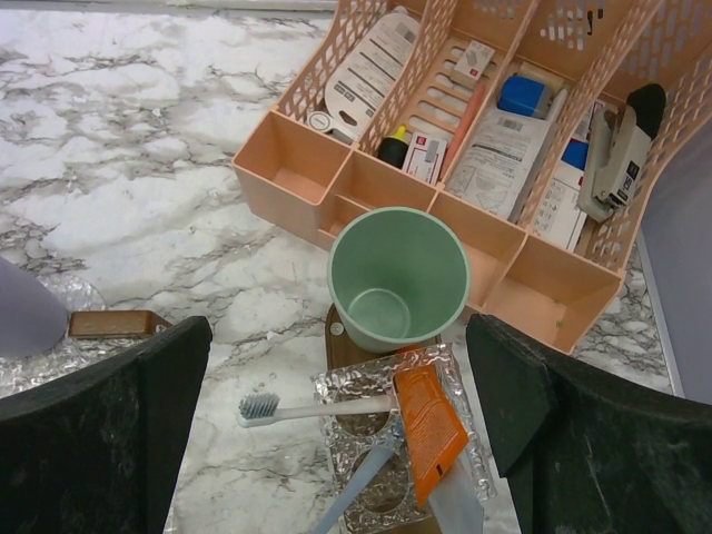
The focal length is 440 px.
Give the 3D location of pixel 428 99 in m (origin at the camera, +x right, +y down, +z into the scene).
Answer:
(0.081, -0.193, 0.498)

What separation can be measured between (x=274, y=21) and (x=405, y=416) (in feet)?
1.600

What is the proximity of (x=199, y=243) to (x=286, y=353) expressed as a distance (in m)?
0.139

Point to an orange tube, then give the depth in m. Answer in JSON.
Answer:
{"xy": [429, 427], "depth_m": 0.251}

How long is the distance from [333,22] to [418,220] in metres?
0.243

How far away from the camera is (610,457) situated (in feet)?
0.224

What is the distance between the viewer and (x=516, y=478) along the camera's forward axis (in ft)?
0.353

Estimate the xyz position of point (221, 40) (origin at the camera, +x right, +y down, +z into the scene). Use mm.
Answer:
(-162, -271, 516)

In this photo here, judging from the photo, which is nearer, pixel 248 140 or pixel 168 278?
pixel 248 140

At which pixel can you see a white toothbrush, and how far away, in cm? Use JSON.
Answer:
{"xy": [322, 408], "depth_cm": 26.8}

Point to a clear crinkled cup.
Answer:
(389, 485)

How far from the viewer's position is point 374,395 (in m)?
0.292

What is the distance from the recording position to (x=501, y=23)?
1.589 feet

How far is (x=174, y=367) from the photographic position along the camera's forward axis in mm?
118

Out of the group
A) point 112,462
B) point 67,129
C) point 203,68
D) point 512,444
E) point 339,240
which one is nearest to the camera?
point 112,462

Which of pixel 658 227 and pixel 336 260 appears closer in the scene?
pixel 336 260

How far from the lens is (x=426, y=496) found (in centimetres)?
22.2

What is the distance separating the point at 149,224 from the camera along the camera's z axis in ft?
1.413

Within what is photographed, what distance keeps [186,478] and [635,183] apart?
1.555 ft

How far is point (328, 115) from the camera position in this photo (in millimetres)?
461

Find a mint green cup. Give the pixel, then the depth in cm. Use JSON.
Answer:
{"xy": [397, 276], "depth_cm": 36.1}
